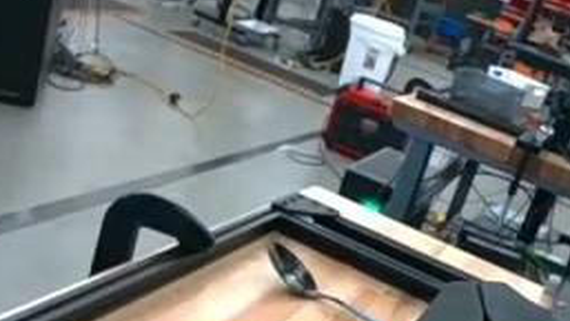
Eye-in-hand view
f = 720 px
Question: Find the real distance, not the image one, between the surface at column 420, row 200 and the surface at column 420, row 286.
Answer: 4.4 feet

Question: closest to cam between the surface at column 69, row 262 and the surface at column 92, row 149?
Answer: The surface at column 69, row 262

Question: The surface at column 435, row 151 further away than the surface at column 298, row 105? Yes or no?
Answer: No

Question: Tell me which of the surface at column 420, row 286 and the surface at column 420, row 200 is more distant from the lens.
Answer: The surface at column 420, row 200

